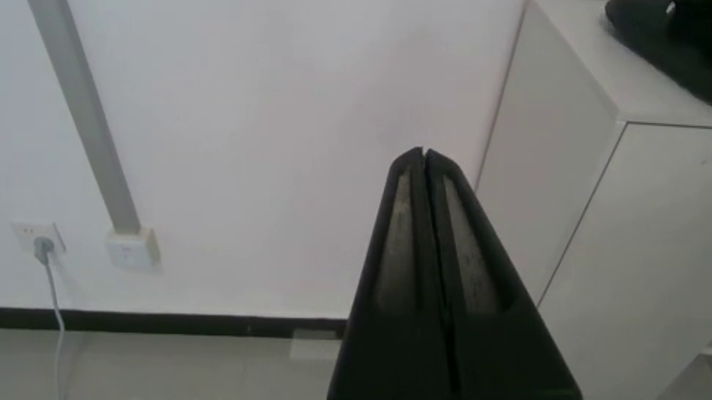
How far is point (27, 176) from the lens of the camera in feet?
2.315

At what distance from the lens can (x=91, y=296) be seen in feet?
2.893

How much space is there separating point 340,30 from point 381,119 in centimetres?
12.9

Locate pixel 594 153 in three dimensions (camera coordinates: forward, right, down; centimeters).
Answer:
(36.0, 18.6, -3.7)

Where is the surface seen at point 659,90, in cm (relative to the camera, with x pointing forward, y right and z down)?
(34.6, 23.2, -8.4)

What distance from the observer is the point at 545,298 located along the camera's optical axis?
1.477ft

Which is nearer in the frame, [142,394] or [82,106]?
[82,106]

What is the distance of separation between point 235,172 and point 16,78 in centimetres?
28.2

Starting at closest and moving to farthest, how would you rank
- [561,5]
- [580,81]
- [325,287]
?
[580,81]
[561,5]
[325,287]

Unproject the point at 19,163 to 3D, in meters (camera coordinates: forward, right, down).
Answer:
(0.690, -0.469, -0.052)

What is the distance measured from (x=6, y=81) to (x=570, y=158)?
0.661 m

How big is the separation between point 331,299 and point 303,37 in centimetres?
49.0

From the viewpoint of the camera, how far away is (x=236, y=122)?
63.5cm

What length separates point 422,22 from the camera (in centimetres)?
54.2

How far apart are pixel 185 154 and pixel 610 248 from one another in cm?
53.9

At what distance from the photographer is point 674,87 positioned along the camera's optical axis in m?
0.352

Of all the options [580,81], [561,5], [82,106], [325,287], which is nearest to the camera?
[580,81]

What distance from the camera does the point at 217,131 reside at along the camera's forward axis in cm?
64.4

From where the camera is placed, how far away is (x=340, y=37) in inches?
21.91

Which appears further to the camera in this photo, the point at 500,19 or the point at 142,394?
the point at 142,394

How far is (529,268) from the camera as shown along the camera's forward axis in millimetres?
486

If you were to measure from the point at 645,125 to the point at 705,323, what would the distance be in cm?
30.7

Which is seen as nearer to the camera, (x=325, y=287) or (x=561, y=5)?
(x=561, y=5)
